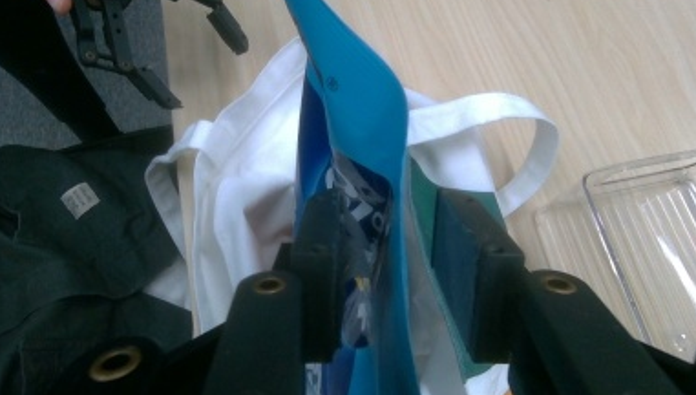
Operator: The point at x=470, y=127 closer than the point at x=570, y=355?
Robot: No
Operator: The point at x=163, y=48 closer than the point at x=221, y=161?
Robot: No
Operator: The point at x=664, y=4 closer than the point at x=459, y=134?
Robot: No
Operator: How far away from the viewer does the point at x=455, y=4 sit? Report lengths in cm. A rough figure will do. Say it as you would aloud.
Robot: Forty centimetres
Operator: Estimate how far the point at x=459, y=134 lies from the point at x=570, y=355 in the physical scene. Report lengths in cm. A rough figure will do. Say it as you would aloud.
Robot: Twenty-five centimetres
